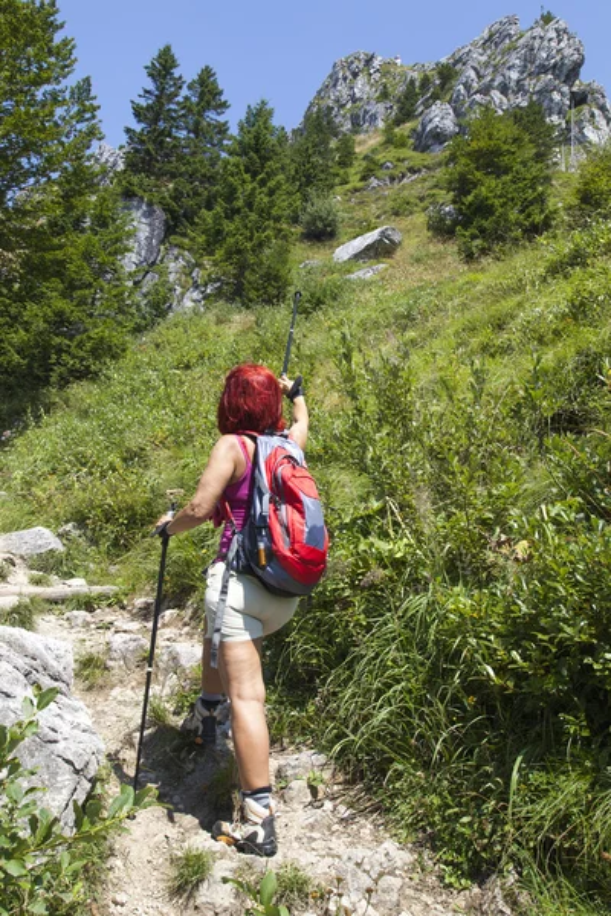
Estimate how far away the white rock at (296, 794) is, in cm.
326.8
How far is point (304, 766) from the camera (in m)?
3.416
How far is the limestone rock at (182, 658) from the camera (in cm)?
439.1
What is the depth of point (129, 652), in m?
4.613
